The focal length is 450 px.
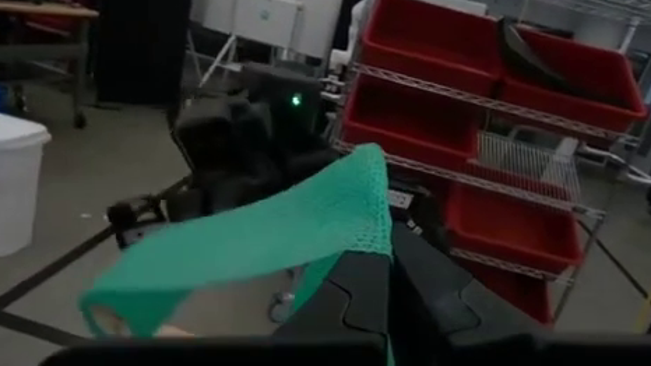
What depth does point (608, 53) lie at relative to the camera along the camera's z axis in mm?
1857

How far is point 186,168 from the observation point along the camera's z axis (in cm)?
365.3

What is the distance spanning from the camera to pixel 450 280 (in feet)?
0.240

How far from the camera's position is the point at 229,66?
5.084 metres

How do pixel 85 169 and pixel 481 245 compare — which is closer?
pixel 481 245

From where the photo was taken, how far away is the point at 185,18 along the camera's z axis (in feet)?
15.239

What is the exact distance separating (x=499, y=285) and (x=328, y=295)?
7.375ft

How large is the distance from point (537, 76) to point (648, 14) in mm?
601

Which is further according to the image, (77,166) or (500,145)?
(77,166)

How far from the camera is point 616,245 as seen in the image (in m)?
4.254

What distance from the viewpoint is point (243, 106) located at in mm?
349

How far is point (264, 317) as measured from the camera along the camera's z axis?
87.53 inches

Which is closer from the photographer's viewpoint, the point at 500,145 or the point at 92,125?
the point at 500,145

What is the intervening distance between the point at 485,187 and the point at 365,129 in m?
0.589

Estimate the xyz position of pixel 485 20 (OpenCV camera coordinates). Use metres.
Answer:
(0.683, -0.693, 1.871)

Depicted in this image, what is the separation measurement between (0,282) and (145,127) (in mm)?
2469

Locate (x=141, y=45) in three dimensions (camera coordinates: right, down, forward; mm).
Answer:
(-1830, -1375, 4515)

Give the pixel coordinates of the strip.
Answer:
[365,211]
